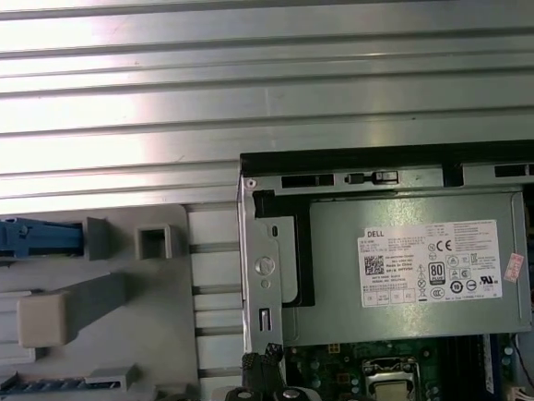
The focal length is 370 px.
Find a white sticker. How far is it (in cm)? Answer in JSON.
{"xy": [438, 262], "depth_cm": 19.5}
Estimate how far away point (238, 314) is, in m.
0.350
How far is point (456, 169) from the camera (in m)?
0.187
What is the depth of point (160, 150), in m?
0.354
